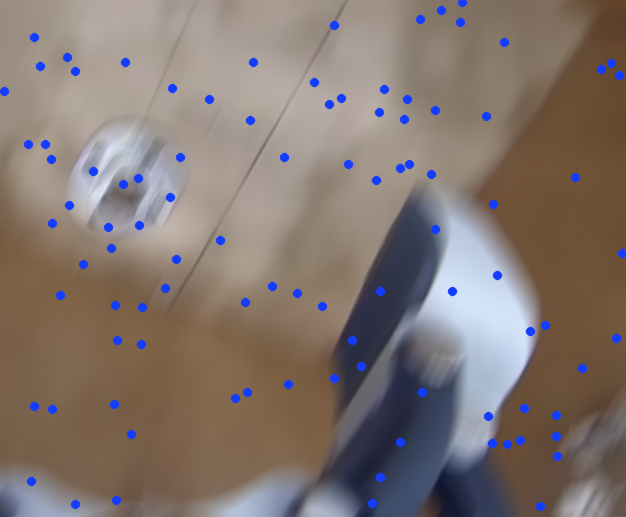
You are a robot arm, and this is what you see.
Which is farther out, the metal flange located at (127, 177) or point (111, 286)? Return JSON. {"result": "point (111, 286)"}
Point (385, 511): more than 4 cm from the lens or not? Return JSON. {"result": true}
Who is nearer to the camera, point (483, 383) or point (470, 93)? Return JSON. {"result": "point (483, 383)"}
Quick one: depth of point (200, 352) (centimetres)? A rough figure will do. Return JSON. {"result_cm": 28}
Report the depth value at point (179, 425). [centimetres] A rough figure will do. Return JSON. {"result_cm": 24}
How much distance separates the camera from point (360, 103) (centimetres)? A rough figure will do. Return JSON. {"result_cm": 25}
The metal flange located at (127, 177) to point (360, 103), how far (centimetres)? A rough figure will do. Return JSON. {"result_cm": 12}
